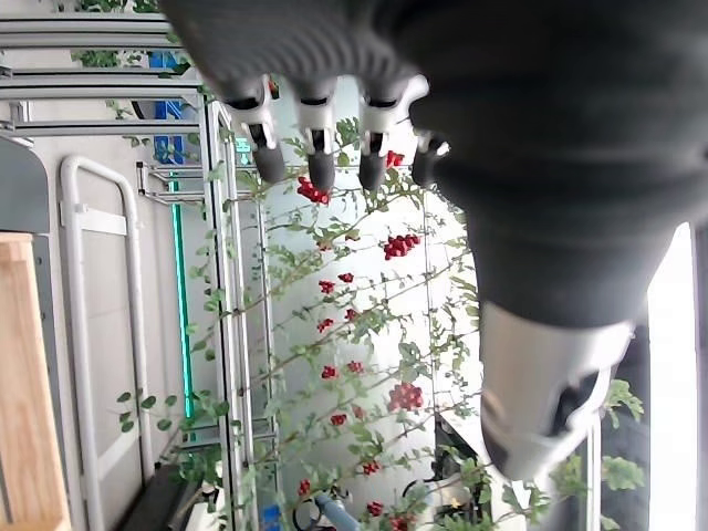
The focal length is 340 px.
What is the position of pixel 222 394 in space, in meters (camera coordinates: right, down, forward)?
(-0.368, 0.290, 0.921)

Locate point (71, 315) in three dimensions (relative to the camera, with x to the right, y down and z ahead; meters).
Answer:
(-1.160, 0.122, 1.387)

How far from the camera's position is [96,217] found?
1.64m

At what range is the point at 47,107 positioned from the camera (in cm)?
132.1

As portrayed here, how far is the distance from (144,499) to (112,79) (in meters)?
1.91

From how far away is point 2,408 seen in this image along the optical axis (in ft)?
1.17

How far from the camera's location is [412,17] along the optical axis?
0.06 meters

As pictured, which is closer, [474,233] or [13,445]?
[474,233]

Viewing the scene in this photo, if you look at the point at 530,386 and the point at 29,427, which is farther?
the point at 29,427

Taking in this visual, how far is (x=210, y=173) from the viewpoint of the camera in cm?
84.0

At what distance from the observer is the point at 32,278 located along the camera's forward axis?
1.177 ft

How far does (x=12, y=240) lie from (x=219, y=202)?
545 mm

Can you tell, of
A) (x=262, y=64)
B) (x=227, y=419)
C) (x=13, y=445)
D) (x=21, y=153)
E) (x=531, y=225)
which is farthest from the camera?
(x=227, y=419)

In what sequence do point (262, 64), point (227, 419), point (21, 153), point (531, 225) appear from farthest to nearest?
point (227, 419) > point (21, 153) > point (262, 64) > point (531, 225)

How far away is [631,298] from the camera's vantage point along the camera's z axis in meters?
0.06

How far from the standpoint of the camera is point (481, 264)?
74 mm

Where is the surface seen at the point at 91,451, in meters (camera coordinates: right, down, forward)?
(-1.096, 0.676, 1.405)

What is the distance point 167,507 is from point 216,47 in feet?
7.12

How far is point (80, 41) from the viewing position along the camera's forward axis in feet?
1.93

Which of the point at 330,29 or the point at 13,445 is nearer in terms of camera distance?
the point at 330,29

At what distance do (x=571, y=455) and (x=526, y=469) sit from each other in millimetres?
1445

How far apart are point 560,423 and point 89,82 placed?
1.11m

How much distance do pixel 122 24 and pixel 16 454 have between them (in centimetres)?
70.0
